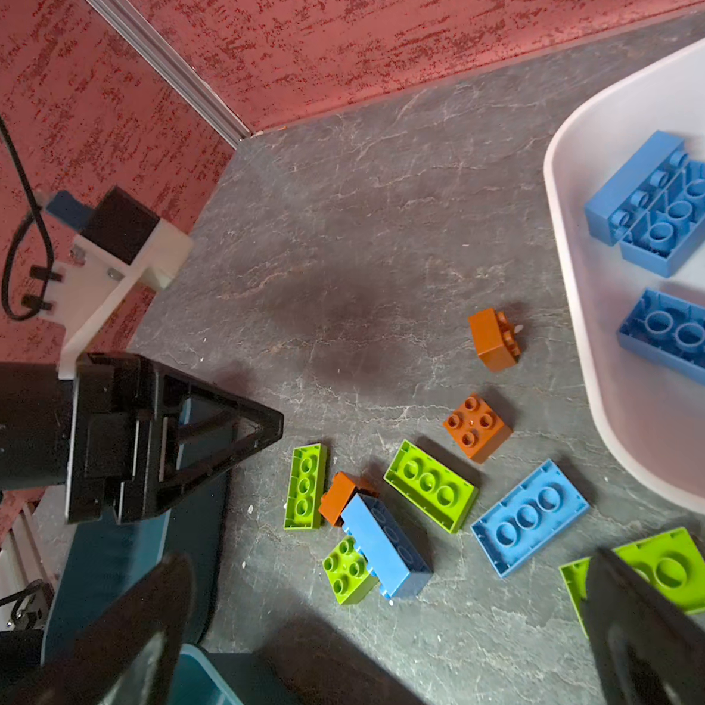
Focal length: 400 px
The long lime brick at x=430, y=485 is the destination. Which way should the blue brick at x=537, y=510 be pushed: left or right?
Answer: left
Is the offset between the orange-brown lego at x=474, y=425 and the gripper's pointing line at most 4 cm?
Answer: no
